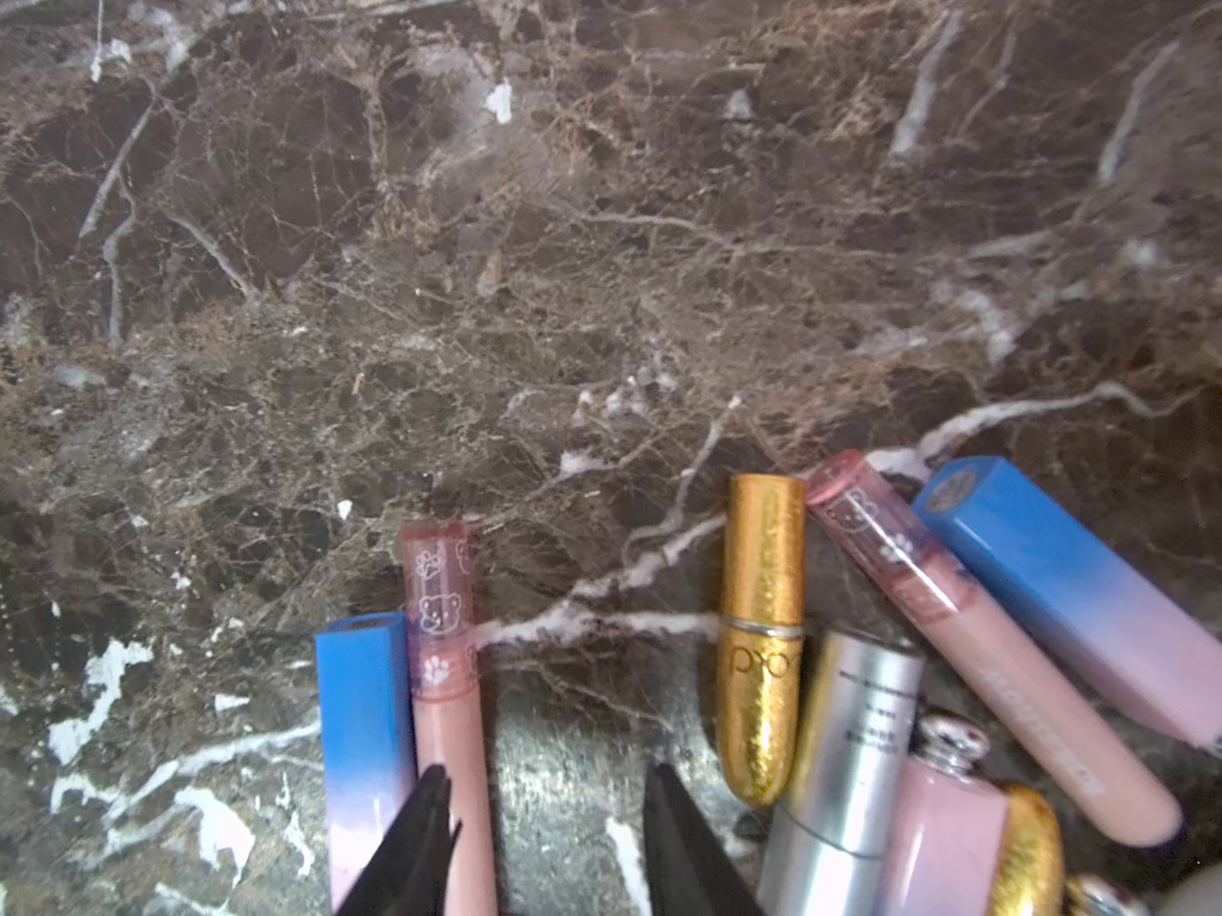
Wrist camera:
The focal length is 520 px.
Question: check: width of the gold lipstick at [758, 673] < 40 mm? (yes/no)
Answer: yes

